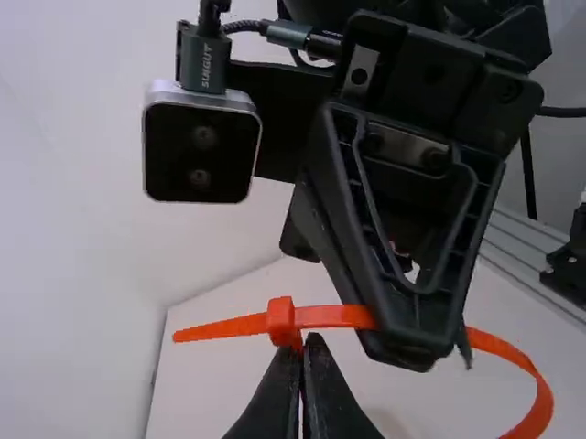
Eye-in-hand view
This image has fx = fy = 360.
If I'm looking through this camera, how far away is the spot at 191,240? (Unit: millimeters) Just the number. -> 888
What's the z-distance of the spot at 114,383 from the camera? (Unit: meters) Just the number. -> 0.610
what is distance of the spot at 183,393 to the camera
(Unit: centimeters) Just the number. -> 65.1
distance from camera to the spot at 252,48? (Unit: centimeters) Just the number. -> 75.4
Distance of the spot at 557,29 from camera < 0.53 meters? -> no
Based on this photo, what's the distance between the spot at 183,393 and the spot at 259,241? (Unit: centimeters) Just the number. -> 40.1
